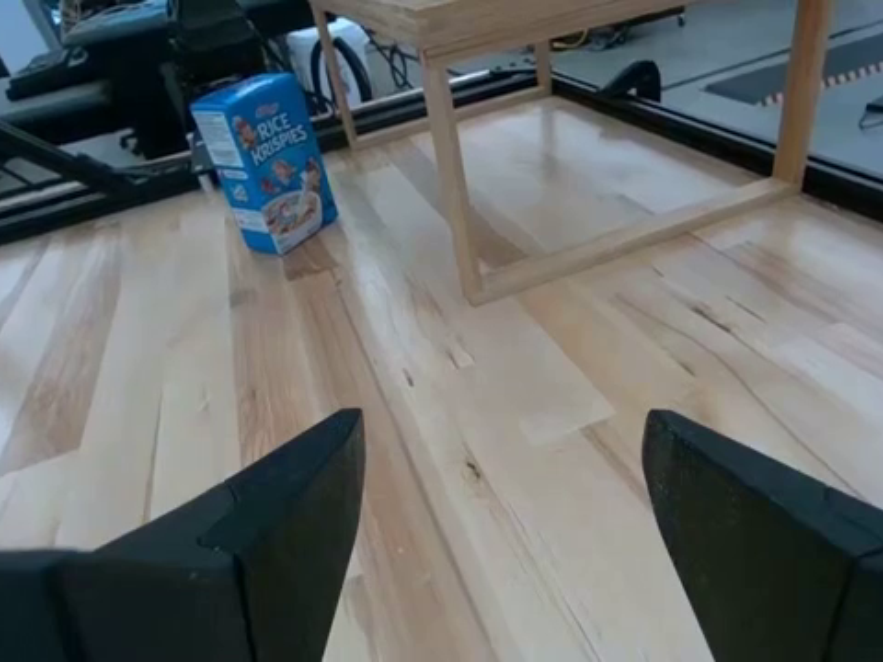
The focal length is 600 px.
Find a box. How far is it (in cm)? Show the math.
Position in the image: (254, 127)
Opposite edges: (238, 84), (301, 239)
Span in pixels = √((301 − 238)² + (239 − 84)²) = 167 px
True span ≈ 12.6 cm
Depth = focal length × true span / span in pixels = 600 × 12.6 / 167 = 45.3 cm
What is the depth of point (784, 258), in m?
0.360
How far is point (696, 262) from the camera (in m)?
0.374
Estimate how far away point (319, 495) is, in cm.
7.9
